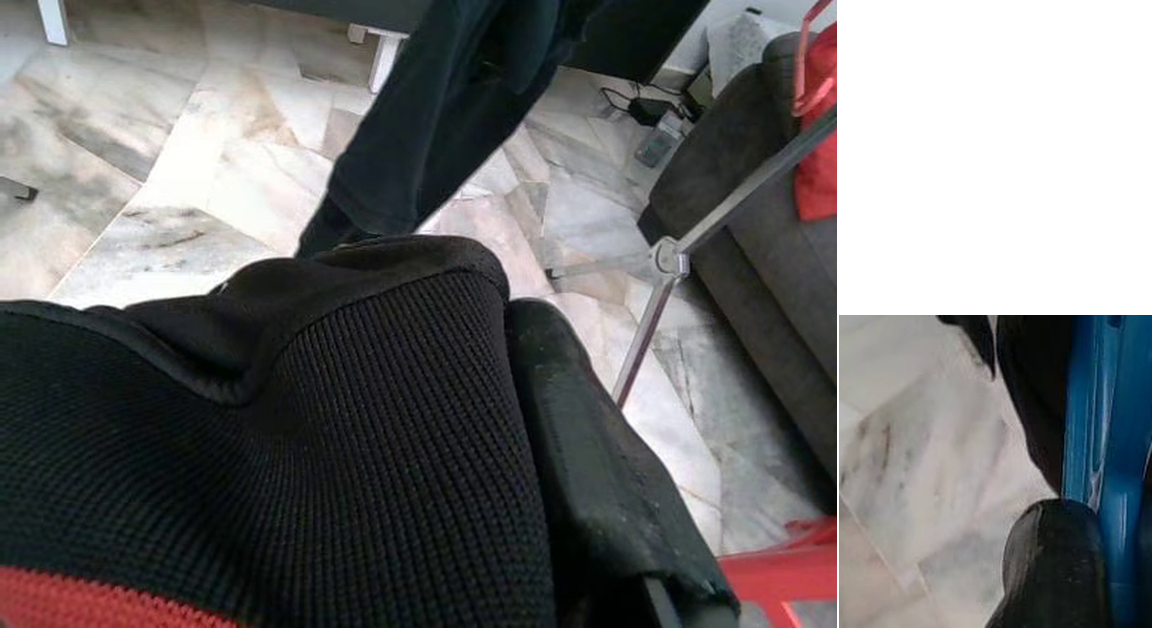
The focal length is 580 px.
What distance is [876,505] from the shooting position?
40.00 inches

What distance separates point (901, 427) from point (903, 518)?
0.550ft

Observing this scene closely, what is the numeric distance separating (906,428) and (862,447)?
3.57 inches

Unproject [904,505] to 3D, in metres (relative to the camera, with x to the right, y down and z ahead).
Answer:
(-0.149, 0.059, 0.992)

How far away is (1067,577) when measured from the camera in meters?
0.068

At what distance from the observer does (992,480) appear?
0.938 meters

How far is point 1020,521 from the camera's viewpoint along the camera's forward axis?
0.087m

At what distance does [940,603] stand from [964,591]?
0.043 m

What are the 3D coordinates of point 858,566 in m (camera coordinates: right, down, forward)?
(-0.226, 0.160, 0.990)

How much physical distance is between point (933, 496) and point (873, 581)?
0.169 m

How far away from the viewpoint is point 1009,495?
91.8cm

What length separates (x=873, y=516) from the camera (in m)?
1.010

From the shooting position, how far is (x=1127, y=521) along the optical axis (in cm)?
8.4

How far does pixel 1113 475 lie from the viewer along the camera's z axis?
8.7 centimetres

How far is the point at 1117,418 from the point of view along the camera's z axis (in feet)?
0.278

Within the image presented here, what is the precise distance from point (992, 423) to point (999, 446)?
45 mm

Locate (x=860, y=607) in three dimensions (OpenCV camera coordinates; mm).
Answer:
(-216, 223, 963)
